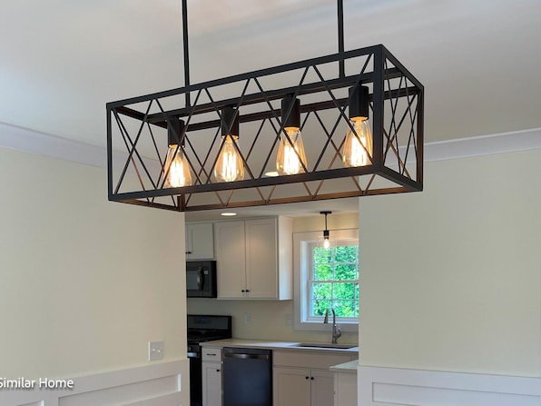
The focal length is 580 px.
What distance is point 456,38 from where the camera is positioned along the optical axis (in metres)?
1.73

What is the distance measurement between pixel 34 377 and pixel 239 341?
144 inches

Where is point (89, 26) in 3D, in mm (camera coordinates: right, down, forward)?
(-510, -496, 1633)

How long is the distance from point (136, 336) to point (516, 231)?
2.20 meters

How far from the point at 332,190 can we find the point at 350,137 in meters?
3.66

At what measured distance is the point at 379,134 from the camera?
1.07 m

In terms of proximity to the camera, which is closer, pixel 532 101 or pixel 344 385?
pixel 532 101

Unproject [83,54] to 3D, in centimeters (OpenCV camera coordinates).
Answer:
(-60, -47, 185)

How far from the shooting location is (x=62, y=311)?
9.70 ft

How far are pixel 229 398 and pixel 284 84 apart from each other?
4.55 m

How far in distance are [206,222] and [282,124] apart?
548 centimetres

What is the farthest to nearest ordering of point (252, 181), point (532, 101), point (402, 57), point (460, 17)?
point (532, 101)
point (402, 57)
point (460, 17)
point (252, 181)

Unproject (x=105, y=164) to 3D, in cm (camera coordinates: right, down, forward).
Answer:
(-92, -21, 324)

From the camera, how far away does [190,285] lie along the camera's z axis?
665 centimetres

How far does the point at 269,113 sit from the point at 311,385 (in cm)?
464

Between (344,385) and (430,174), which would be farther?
(344,385)

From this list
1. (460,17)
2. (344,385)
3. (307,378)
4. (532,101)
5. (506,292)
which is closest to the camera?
(460,17)

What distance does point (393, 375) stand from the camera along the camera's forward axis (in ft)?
10.7

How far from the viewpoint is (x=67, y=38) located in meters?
1.71

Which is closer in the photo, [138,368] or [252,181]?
[252,181]

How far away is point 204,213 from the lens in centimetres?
612

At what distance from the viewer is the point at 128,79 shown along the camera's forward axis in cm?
210

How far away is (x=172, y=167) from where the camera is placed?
139 centimetres
